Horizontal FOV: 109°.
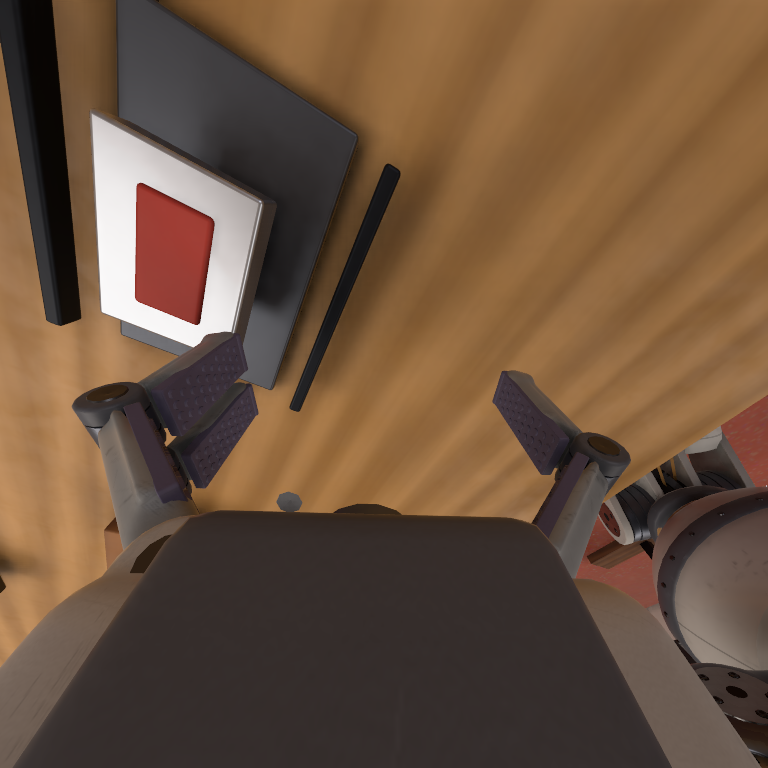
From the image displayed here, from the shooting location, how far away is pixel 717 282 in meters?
0.169

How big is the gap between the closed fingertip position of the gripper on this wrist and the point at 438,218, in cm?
9.8

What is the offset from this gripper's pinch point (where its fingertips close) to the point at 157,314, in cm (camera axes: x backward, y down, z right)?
(0.4, -3.2, -10.4)

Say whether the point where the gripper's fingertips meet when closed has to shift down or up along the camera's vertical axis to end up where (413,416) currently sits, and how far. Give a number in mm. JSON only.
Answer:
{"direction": "down", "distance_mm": 29}

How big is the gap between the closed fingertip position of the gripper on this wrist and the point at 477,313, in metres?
0.092

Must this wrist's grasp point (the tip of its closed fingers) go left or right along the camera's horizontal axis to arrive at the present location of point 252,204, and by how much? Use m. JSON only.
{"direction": "left", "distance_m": 0.047}

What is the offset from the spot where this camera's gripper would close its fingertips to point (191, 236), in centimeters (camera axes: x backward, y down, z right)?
(2.3, -5.9, -7.4)

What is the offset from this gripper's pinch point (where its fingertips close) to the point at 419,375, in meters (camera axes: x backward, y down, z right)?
(-0.071, -0.005, 0.031)

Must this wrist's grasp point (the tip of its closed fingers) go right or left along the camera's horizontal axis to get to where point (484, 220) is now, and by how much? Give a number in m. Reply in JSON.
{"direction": "right", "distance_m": 0.060}

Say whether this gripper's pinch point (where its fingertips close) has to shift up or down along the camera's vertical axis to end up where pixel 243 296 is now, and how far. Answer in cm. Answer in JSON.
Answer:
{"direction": "up", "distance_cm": 3.9}

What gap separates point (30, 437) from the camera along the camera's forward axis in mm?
234

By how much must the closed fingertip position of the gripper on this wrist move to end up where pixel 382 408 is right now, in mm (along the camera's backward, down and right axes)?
(-88, 22, 3)

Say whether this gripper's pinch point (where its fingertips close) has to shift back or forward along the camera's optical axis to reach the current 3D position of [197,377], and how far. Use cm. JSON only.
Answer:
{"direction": "back", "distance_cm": 4.0}

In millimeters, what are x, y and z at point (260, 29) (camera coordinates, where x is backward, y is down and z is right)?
(-113, -149, -52)

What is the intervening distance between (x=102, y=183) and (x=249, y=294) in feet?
0.196

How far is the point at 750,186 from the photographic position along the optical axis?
0.143m

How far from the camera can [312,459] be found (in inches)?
9.90

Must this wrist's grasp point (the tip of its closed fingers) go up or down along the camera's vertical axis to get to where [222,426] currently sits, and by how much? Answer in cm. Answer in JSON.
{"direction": "down", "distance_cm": 1.9}

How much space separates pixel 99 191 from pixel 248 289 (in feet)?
0.193

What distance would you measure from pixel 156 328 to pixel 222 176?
78 mm
